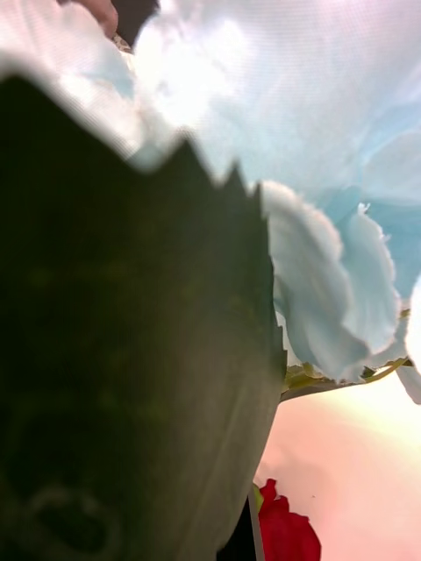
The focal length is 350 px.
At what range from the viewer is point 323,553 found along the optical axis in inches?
13.17

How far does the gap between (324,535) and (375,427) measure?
0.118 metres

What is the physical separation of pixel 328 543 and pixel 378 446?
4.21 inches

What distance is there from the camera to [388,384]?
0.342 metres

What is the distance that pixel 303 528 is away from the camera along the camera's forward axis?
0.330 m

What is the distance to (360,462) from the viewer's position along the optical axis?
1.109 feet

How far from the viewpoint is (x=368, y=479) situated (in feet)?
1.101

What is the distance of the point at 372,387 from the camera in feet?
1.128

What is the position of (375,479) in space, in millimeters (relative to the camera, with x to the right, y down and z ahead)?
(164, 196, 335)

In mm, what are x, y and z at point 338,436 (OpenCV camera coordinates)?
(130, 157, 343)

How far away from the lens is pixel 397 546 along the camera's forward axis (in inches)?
12.84

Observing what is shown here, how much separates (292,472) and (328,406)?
7.6cm

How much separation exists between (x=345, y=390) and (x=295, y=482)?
0.106 meters

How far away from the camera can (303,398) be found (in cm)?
35.2

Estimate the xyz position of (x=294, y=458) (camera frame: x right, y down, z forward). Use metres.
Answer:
(0.087, 0.181, 0.347)

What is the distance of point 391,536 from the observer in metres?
0.328
